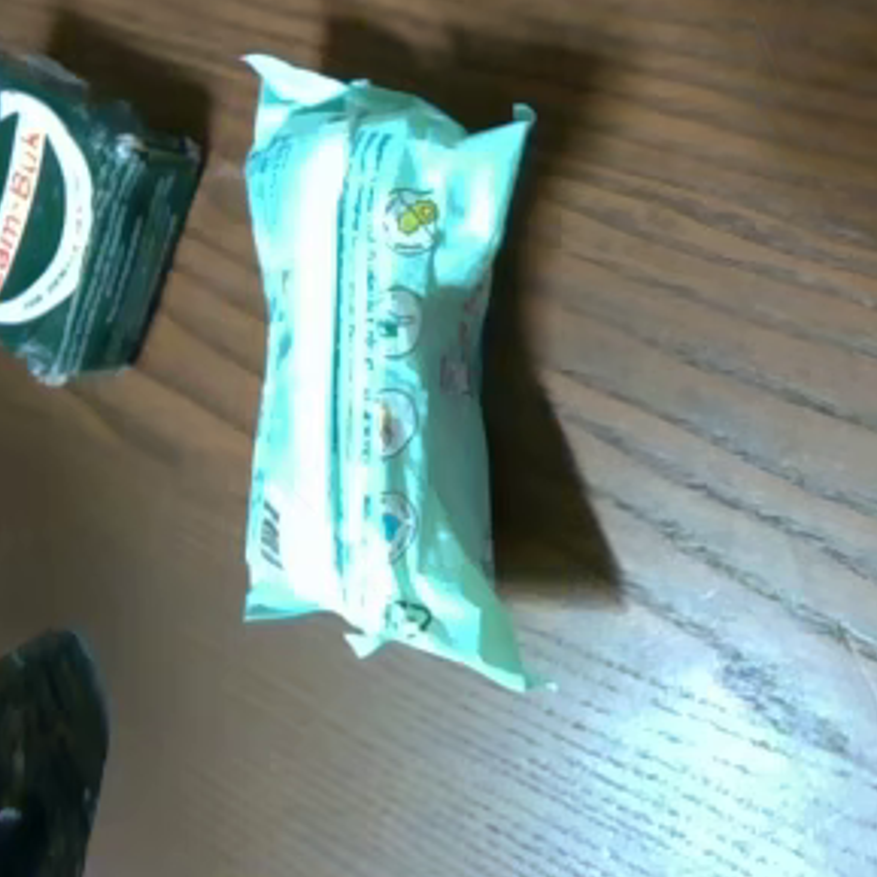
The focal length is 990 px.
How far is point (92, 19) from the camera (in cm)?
25.1
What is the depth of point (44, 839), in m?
0.086
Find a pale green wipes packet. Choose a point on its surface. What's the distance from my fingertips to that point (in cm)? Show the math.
Where the fingertips would meet: pixel (550, 690), depth ~ 9.5 cm
Pale green wipes packet: pixel (383, 186), depth ~ 16.8 cm
Forward = object depth - fingertip depth = 16.8 - 9.5 = 7.3 cm
Right of the fingertips ~ -2.8 cm
Down from the fingertips ~ -5.9 cm
Straight-line distance = sqrt(forward**2 + right**2 + down**2) = sqrt(7.3**2 + (-2.8)**2 + (-5.9)**2) = 9.8 cm
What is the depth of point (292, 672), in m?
0.239
